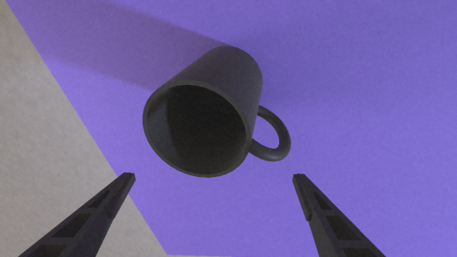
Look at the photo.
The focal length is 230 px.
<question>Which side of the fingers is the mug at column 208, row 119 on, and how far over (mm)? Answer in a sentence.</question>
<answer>The side offset from the fingertips to the mug at column 208, row 119 works out to 12 mm to the left.</answer>
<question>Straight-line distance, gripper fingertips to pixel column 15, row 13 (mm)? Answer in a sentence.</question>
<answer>From the end effector fingertips to pixel column 15, row 13 it is 292 mm.</answer>
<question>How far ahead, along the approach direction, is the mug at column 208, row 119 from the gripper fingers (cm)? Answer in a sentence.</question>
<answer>The forward offset of the mug at column 208, row 119 from the gripper's fingertips along the approach axis is 10.0 cm.</answer>
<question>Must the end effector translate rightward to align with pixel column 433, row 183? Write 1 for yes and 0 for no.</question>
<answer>1</answer>
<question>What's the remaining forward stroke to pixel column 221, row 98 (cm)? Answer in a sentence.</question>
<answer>For the fingertips to be even with pixel column 221, row 98, the arm must advance 12.2 cm.</answer>
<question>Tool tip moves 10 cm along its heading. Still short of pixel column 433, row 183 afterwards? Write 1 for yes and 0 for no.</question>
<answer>0</answer>
